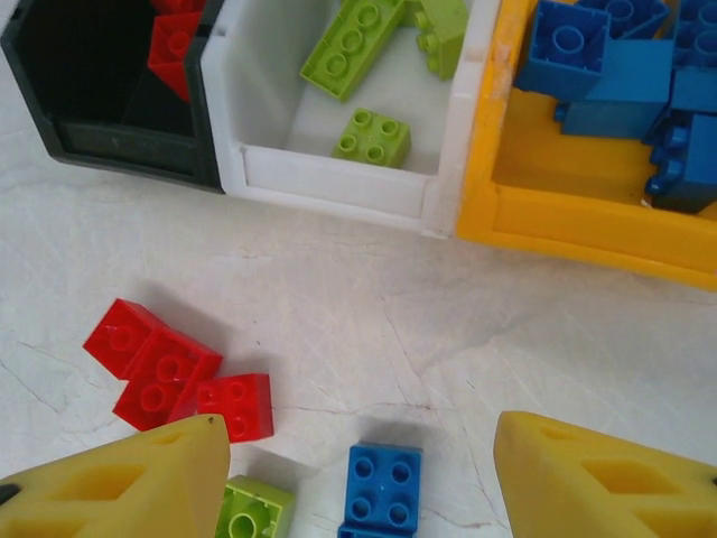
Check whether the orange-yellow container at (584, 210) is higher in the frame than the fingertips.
Yes
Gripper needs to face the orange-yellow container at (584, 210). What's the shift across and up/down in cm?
9.1 centimeters to the right / 1.7 centimeters up
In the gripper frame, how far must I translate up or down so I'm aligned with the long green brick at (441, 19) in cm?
8.9 centimeters up
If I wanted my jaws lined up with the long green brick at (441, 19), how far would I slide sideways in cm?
4.3 centimeters to the right
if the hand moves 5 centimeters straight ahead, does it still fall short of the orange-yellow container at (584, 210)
Yes
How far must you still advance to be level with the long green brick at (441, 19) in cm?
Around 19.3 centimeters
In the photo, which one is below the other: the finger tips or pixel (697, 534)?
Pixel (697, 534)
